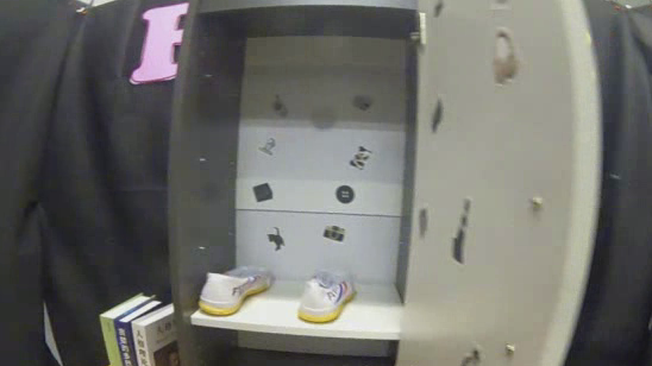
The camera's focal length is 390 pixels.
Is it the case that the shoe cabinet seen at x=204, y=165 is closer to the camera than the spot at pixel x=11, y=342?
yes
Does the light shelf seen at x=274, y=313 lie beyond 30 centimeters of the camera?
yes
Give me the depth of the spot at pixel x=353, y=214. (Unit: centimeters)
The camera is 82.6 centimeters from the spot at pixel x=353, y=214.
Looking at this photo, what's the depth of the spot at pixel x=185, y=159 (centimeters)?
Somewhere near 54.9 centimeters.
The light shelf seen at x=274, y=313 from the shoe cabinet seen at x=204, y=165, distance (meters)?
Roughly 0.304 meters in a straight line.
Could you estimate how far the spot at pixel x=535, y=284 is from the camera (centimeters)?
Approximately 19.1 centimeters.
